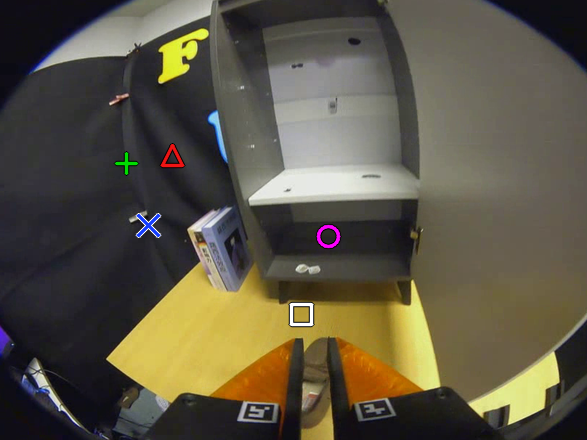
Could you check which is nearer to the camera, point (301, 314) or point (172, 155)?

point (301, 314)

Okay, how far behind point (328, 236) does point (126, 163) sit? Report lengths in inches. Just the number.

7.8

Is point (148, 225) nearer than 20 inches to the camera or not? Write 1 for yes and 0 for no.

0

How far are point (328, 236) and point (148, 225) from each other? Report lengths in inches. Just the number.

33.9

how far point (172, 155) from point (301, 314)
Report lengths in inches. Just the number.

32.8

